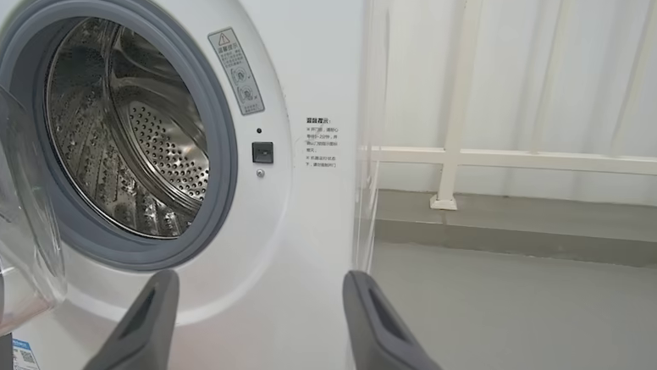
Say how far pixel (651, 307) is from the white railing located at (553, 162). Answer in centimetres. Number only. 45.2
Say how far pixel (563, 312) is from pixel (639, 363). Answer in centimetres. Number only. 17.3
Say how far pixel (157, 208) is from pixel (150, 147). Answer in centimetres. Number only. 13.4
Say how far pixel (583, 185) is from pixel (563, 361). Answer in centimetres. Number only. 75.5
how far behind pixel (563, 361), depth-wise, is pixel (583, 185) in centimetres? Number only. 59.8
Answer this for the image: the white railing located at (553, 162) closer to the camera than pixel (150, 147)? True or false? False
